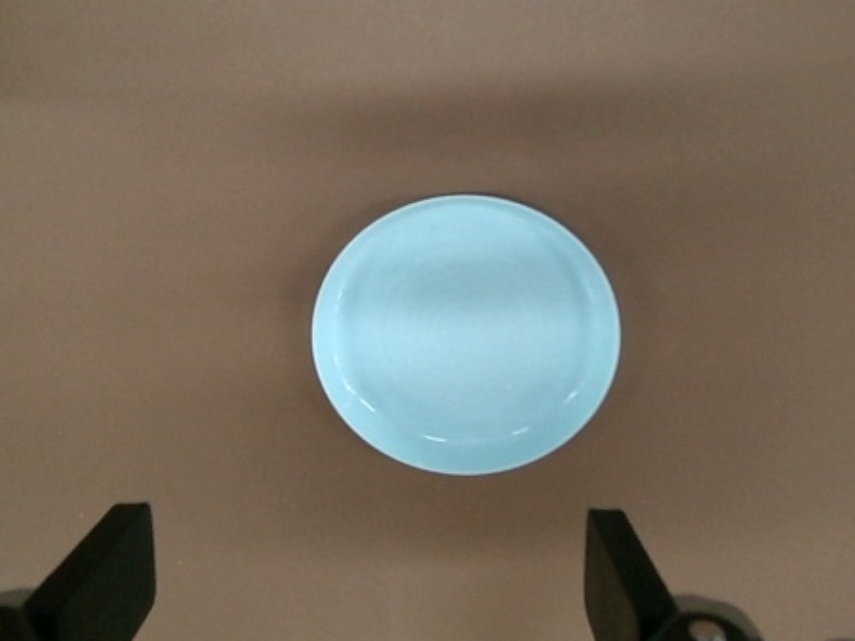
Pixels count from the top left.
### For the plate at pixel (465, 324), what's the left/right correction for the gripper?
Right by 38 mm

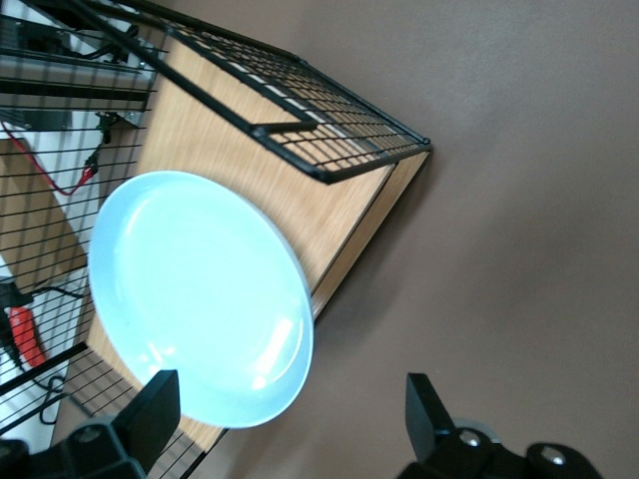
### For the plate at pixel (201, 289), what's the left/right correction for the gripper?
Left by 76 mm

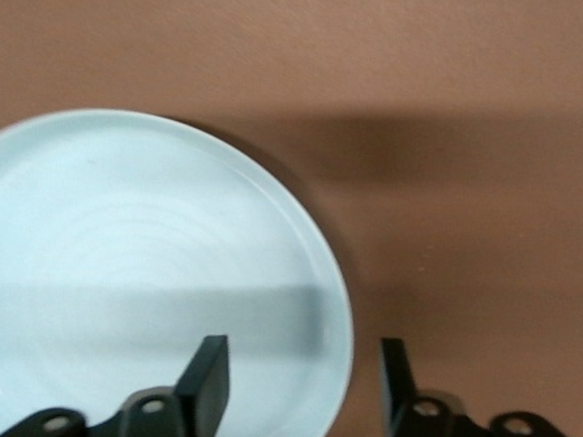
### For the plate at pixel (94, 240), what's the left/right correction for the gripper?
Left by 92 mm

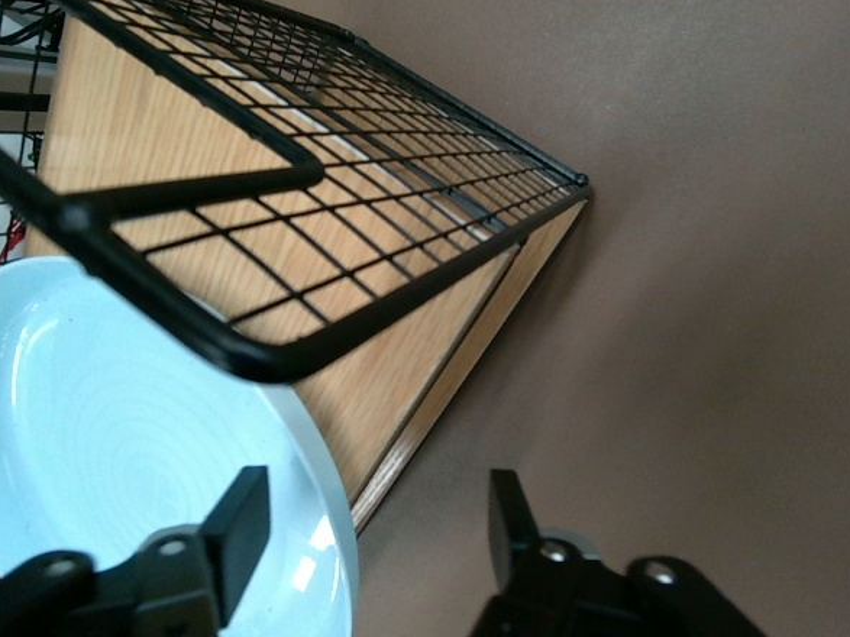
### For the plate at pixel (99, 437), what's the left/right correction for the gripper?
Left by 111 mm

